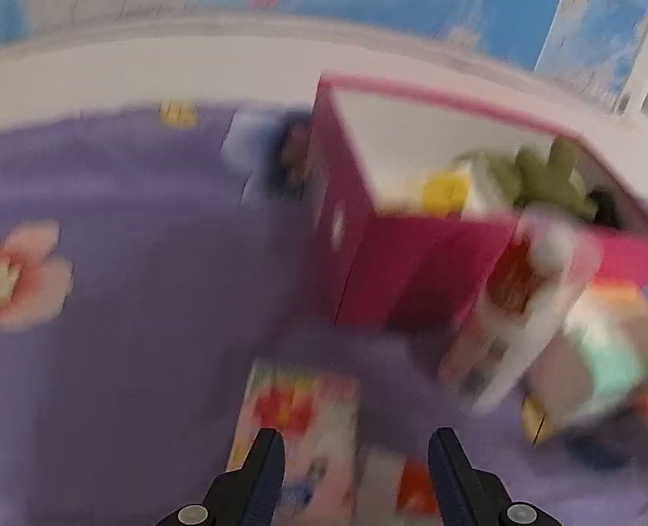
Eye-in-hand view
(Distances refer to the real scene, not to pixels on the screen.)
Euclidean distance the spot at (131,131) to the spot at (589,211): 40.3 centimetres.
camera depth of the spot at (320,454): 14.7 centimetres.
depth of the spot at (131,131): 32.4 centimetres.
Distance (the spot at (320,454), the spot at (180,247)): 18.4 centimetres.
